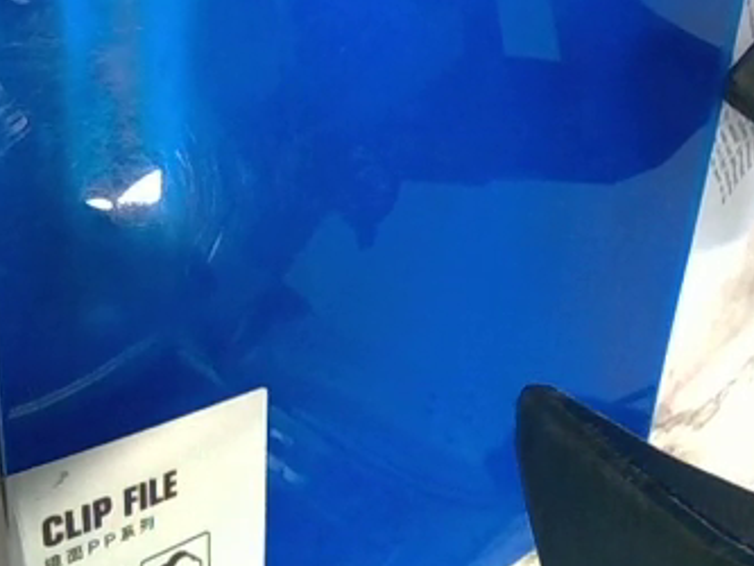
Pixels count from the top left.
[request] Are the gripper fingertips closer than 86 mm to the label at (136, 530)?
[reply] yes
